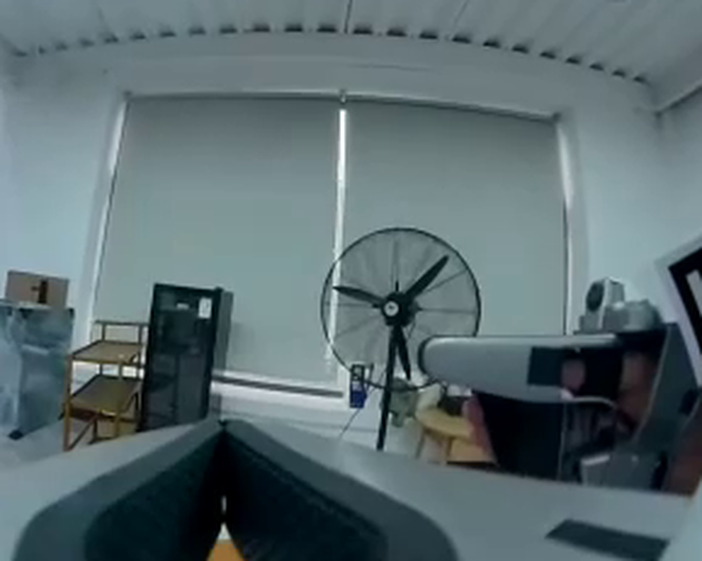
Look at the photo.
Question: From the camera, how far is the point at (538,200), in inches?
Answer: Around 109.0 inches.

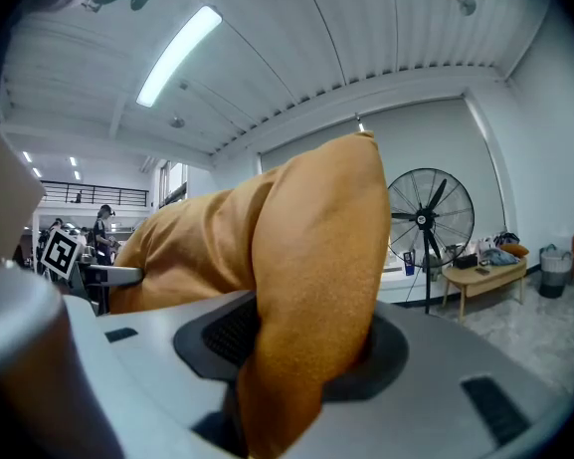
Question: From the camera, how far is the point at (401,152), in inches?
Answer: Around 56.9 inches.

